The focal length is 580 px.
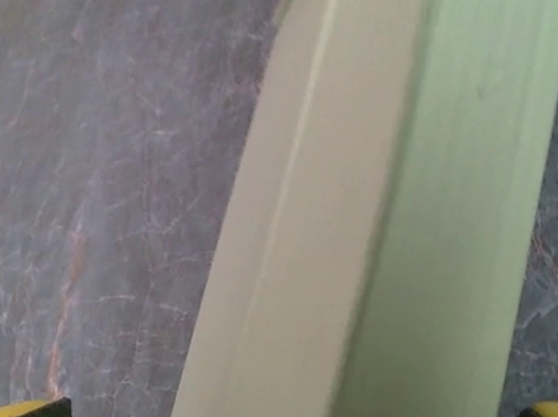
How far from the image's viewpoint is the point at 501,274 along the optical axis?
0.079 m

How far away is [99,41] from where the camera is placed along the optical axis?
0.339 metres

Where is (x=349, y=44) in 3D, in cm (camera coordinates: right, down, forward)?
(1.1, -2.6, 9.2)

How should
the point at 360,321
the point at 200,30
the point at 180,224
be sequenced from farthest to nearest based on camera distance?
1. the point at 200,30
2. the point at 180,224
3. the point at 360,321

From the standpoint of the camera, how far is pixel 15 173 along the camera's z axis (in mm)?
338

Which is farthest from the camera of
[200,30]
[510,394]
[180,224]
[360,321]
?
[200,30]

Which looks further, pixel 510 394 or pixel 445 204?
pixel 510 394

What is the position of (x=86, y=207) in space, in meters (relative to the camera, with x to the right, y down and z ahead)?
(-0.095, -0.001, 0.289)

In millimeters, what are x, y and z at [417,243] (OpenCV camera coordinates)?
(18, 5, 77)

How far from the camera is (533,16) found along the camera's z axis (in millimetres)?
87

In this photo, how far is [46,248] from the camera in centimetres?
29.4

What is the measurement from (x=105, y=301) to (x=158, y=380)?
0.168 ft

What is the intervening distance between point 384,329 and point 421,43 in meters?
0.040

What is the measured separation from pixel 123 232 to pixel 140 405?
80 millimetres

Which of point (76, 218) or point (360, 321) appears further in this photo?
point (76, 218)

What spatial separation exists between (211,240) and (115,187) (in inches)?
2.86

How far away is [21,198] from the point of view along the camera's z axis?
0.325 metres

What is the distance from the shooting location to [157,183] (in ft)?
0.870

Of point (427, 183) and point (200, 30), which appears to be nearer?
point (427, 183)

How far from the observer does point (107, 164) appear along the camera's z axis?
0.292 meters

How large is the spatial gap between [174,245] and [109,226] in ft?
0.151

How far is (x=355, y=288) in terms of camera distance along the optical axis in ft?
0.249
